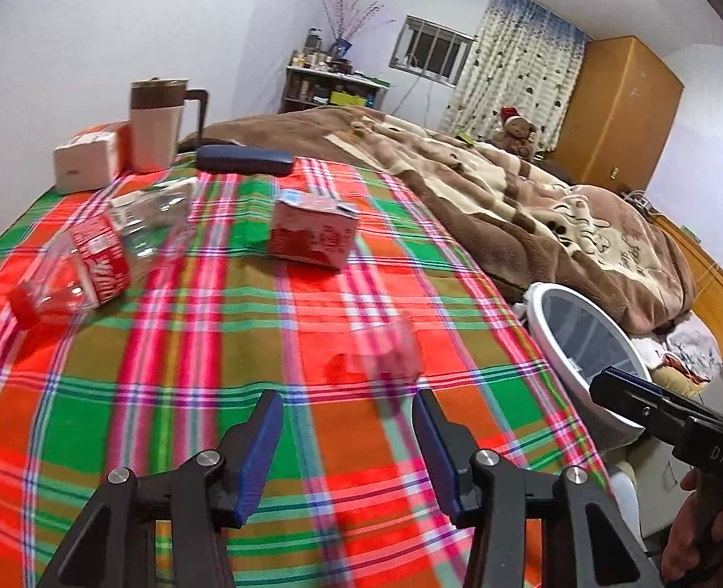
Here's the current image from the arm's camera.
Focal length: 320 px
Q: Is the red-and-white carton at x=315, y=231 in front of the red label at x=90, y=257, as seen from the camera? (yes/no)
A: no
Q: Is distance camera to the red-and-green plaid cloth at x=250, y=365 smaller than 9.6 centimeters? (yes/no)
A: no
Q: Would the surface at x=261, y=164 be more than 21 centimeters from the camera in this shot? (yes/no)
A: yes
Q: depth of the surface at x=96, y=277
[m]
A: It's about 0.146 meters away.
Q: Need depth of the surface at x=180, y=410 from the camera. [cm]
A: It's roughly 14.1 centimeters from the lens.
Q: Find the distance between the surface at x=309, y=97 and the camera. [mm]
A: It's roughly 2041 millimeters from the lens.
